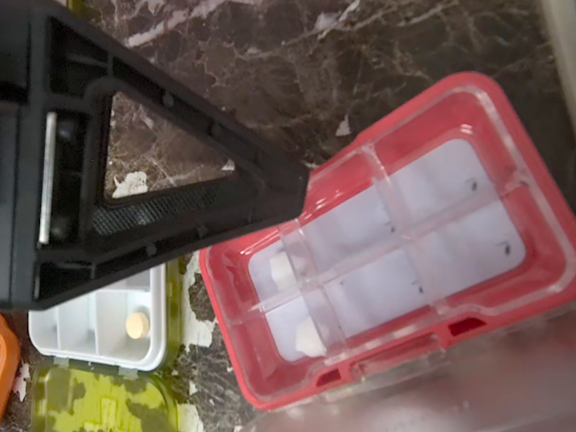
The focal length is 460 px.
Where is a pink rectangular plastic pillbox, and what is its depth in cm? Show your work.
Pixel: (434, 245)
Edge pixels: (215, 308), (549, 173)
Apparent span = √((549 - 215)² + (308 - 173)²) = 360 px
Physical span ≈ 11.3 cm
Distance = focal length · physical span / apparent span = 460 · 11.3 / 360 = 14.4 cm
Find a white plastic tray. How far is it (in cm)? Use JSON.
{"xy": [76, 331], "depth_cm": 22.3}
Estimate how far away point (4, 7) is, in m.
0.095
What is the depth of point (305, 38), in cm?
18.0
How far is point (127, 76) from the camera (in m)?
0.106
